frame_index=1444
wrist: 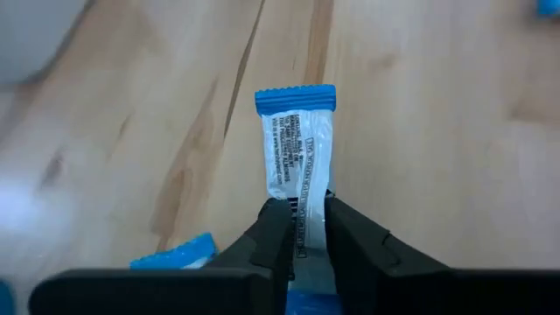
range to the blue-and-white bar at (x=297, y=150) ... 0.111 m
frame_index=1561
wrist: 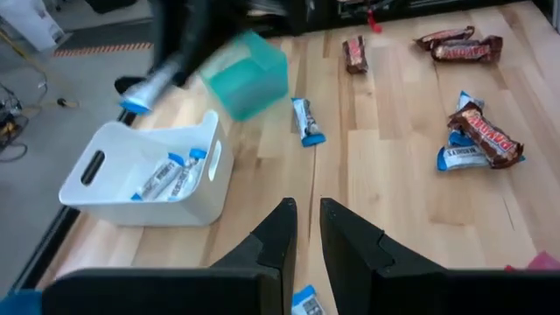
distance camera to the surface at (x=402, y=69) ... 0.464 m
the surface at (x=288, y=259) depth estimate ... 0.066 m
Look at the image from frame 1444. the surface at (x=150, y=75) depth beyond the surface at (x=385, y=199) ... 0.041 m
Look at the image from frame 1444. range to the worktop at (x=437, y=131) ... 0.134 m
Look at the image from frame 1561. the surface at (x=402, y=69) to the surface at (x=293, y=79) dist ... 0.183 m
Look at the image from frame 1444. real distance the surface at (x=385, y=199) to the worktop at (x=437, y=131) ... 0.044 m
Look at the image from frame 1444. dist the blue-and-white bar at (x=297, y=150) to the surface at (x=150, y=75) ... 0.107 m
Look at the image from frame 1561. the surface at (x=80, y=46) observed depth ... 3.010 m
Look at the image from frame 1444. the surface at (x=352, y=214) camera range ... 0.089 m
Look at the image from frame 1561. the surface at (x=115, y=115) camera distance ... 2.098 m
